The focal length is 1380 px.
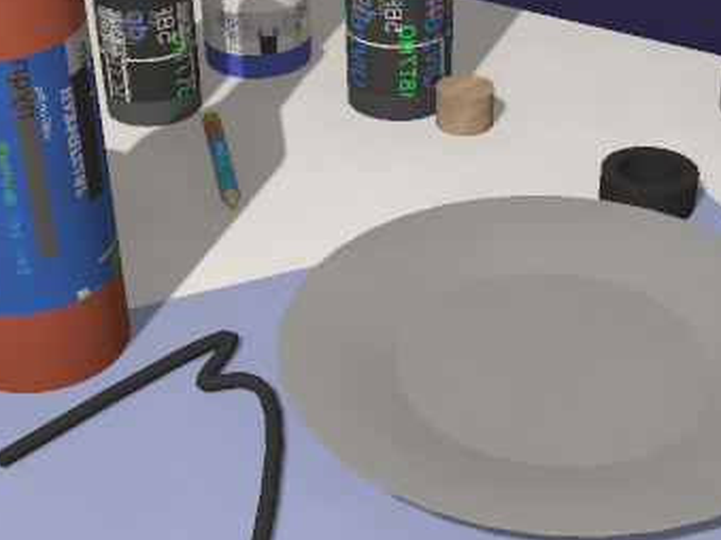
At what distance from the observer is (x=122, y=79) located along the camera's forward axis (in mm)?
763

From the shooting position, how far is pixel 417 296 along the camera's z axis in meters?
0.621

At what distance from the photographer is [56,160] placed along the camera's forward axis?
20.79 inches

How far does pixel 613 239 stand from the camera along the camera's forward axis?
2.125 feet

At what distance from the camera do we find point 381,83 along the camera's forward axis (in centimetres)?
76.5

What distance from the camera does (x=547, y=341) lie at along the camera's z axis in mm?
595

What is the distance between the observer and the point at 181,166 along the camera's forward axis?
737 millimetres

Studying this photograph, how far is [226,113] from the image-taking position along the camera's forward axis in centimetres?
78.8
